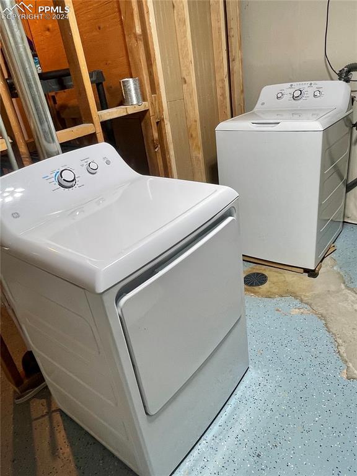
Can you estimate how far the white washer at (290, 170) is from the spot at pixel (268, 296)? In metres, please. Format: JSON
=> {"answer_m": 0.76}
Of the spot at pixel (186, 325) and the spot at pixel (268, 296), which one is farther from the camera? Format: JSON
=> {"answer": "spot at pixel (268, 296)"}
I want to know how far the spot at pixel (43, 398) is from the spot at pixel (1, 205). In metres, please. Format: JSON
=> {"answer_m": 1.07}
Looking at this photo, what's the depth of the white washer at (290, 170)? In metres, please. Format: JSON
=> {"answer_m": 2.66}
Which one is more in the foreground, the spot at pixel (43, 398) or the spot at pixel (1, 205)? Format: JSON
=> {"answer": "spot at pixel (1, 205)"}
